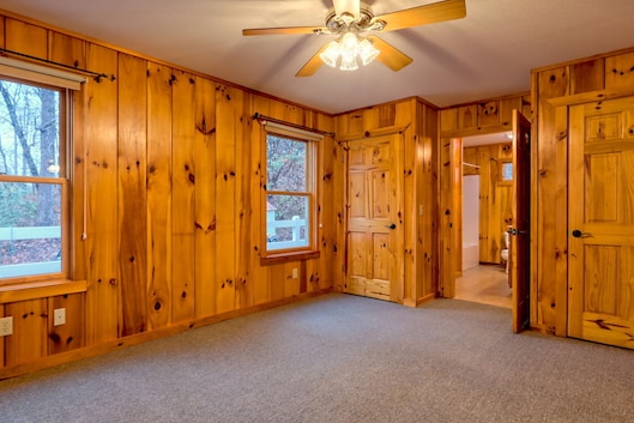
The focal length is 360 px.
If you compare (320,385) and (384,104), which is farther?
(384,104)

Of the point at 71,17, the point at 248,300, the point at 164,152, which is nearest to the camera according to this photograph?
the point at 71,17

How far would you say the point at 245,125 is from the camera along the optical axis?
3.79m

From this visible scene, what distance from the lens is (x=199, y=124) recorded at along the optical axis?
3.37m

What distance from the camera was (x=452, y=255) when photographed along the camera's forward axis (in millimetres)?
4617

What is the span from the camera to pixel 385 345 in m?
2.94

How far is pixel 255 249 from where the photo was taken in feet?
12.7

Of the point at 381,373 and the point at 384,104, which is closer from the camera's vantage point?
the point at 381,373

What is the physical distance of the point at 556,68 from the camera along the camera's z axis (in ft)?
10.9

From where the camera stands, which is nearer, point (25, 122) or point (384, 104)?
point (25, 122)

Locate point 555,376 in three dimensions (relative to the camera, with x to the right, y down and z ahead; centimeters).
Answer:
(158, 110, 245)

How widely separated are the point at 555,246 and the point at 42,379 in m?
4.18

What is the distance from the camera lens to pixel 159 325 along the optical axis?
3054 mm

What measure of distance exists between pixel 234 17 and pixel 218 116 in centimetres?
128

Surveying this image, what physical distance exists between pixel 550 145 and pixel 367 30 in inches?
87.8

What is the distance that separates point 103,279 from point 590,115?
423 cm

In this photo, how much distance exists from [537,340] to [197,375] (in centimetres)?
280

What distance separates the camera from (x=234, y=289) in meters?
3.66

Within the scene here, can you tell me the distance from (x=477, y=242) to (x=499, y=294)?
2.72 metres

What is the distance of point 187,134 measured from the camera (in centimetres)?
328

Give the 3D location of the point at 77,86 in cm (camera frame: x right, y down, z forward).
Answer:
(-178, -92, 258)

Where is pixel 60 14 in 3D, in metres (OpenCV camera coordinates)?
(-1.72, -1.31, 2.32)

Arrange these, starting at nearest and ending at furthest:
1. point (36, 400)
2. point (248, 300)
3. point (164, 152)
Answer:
point (36, 400), point (164, 152), point (248, 300)
